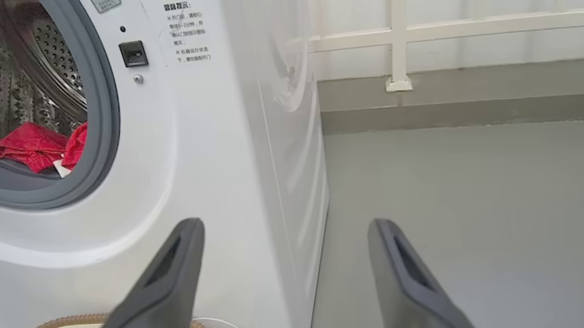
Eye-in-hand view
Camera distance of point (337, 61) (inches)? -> Approximately 55.2 in
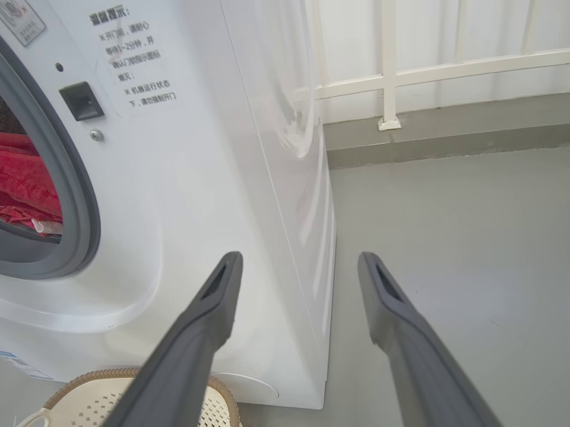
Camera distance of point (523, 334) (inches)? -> Approximately 17.6 in
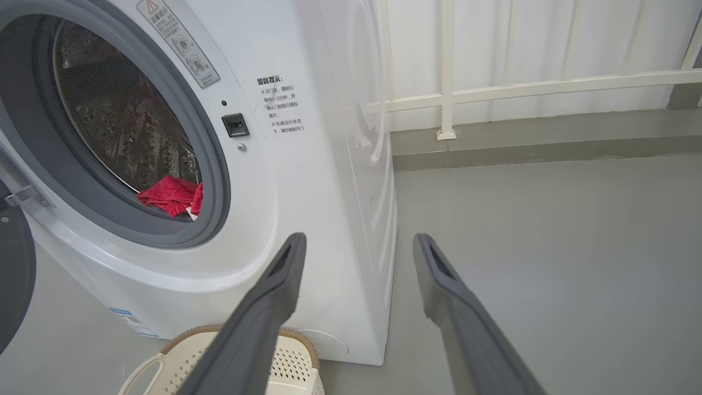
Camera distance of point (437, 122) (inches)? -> Approximately 47.3 in
